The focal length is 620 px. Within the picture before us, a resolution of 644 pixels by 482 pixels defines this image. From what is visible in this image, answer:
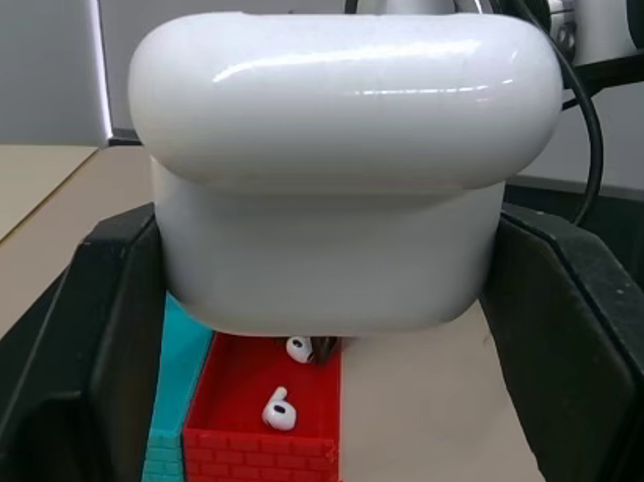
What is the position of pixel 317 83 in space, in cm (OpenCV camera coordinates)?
(-0.1, -1.8, 6.8)

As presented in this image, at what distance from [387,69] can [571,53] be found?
32.1 cm

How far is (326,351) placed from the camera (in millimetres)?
357

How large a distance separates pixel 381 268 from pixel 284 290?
14 mm

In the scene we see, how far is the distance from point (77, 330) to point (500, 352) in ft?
0.199

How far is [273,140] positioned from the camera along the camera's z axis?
0.228 feet

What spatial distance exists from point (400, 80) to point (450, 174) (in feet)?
0.043

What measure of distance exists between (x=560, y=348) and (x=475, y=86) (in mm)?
31

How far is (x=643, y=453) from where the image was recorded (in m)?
0.065

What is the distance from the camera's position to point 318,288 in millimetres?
90

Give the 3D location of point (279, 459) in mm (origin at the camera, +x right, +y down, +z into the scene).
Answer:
(-19, 95, 276)

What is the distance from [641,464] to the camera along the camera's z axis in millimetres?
66

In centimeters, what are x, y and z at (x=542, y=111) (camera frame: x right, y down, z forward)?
(2.5, -1.5, 7.2)

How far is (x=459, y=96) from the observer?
0.070 metres

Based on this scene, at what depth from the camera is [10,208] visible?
53.1cm

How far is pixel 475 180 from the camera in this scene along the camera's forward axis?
7.6 cm

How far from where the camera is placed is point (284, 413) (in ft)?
1.020
